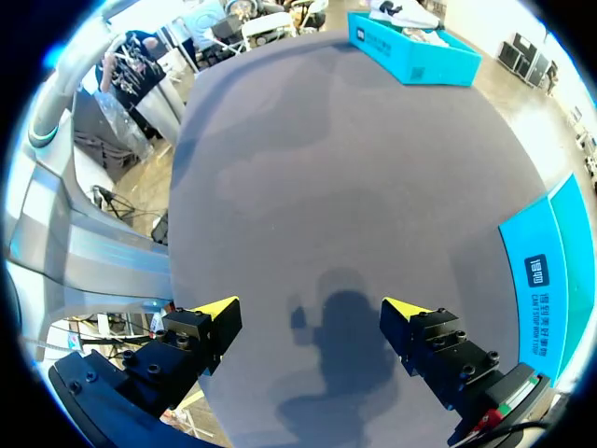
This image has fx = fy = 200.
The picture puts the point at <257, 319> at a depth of 27.5 cm.
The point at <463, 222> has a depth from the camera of 26.4 cm.
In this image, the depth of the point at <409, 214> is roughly 28.4 cm.
